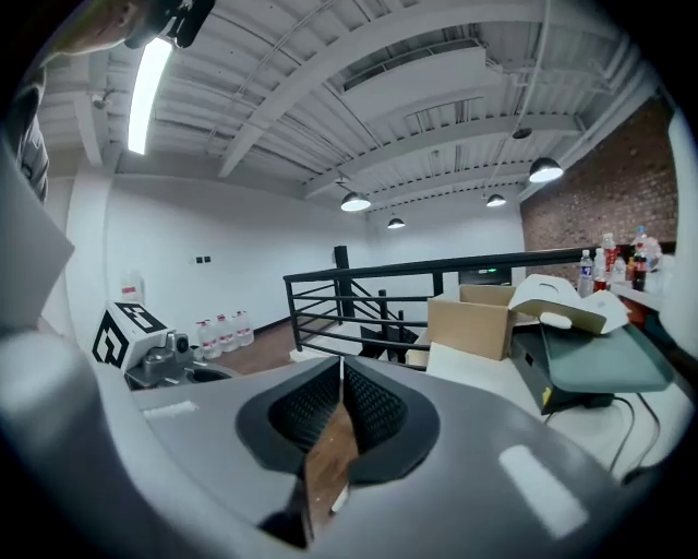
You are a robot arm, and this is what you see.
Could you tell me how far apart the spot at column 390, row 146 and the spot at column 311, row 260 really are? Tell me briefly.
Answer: That's roughly 2.85 meters.
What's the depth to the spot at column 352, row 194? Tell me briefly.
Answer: The camera is 2.52 meters from the spot at column 352, row 194.
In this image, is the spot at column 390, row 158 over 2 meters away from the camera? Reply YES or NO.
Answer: YES
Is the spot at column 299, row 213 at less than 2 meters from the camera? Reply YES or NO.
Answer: NO
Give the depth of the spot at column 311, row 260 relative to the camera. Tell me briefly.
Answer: It's roughly 3.84 meters from the lens.
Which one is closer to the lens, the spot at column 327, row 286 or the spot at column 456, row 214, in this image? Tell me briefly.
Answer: The spot at column 327, row 286.
